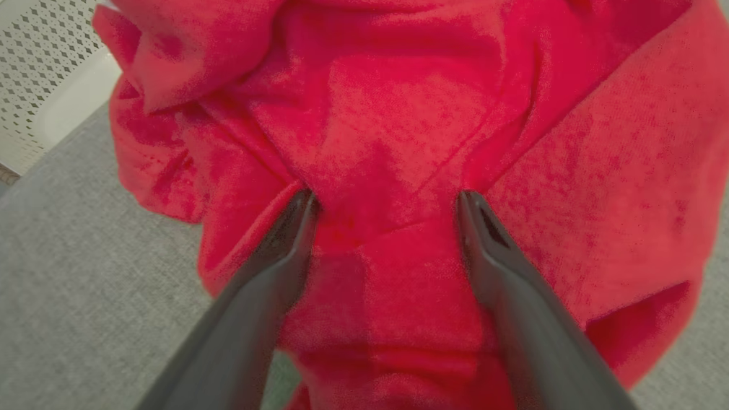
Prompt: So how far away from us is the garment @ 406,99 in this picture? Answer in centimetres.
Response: 11.0 centimetres

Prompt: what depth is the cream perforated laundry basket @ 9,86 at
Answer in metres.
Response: 0.424 metres

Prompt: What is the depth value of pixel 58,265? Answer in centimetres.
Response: 10.8 centimetres

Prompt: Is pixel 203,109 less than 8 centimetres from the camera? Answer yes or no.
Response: no

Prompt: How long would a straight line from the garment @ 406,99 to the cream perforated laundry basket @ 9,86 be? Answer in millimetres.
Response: 564 millimetres

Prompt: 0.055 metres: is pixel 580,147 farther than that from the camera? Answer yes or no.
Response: yes

